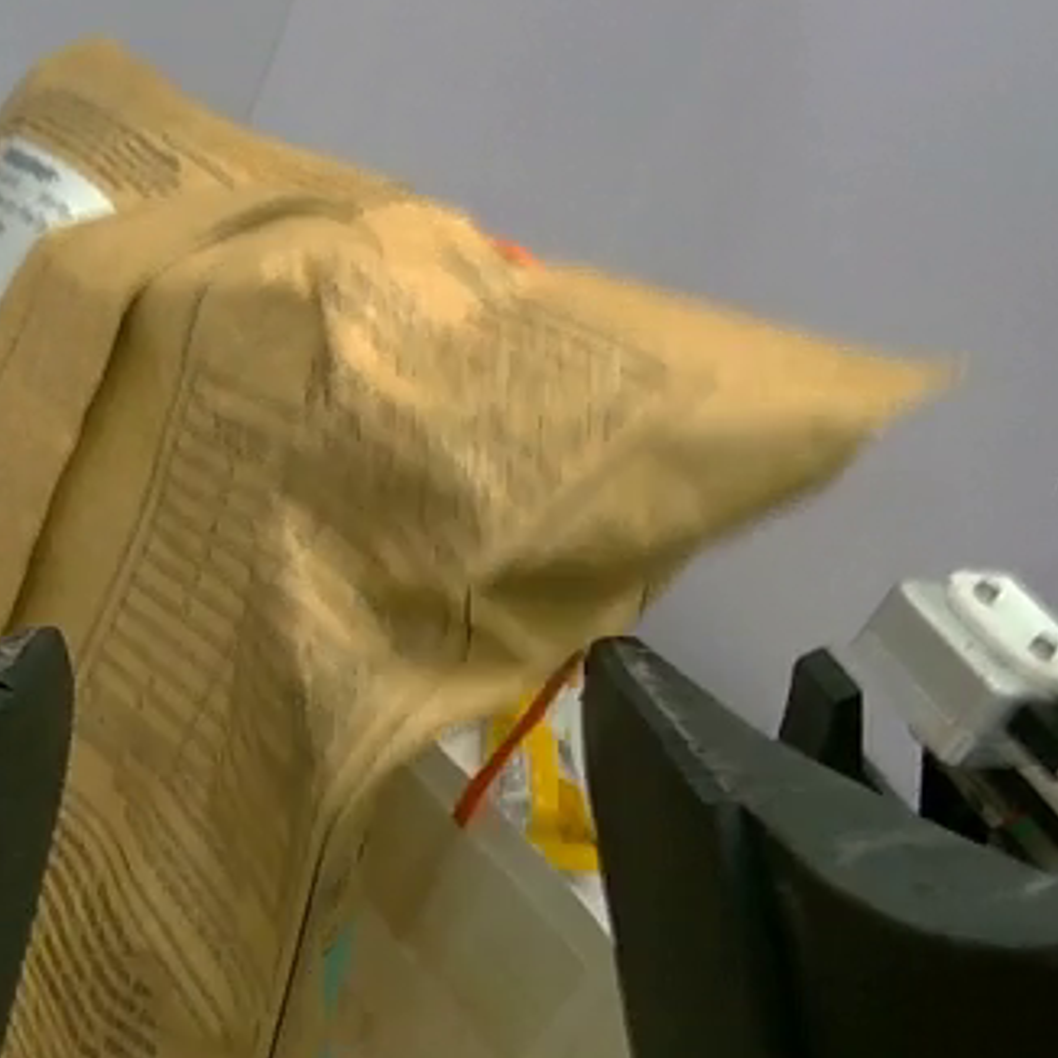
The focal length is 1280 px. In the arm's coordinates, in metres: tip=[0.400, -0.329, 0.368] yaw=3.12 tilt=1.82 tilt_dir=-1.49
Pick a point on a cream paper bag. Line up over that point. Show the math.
Cream paper bag: pixel (478, 1043)
Spot straight below the gripper: (203, 903)
Error right in the image ≈ 0.069 m
Error up in the image ≈ 0.030 m, after correcting for the viewing angle (in raw pixels, the point is below the landing spot)
Image right, in the arm's axes = (cos(yaw), sin(yaw)) = (cos(3.12), sin(3.12)) = (-1.000, 0.022)
Image up, in the arm's axes = (-sin(yaw), cos(yaw)) = (-0.022, -1.000)
Move = error right × image right + error up × image up = 0.069 × (-1.000, 0.022) + 0.030 × (-0.022, -1.000) = (-0.070, -0.028) m
New position = tip + move = (0.400, -0.329) + (-0.070, -0.028) = (0.330, -0.357) m
Distance to move = √((-0.070)² + (-0.028)²) = 0.075 m
Lined up before moving (within 0.02 m)? 0.075 ≥ 0.02, so no
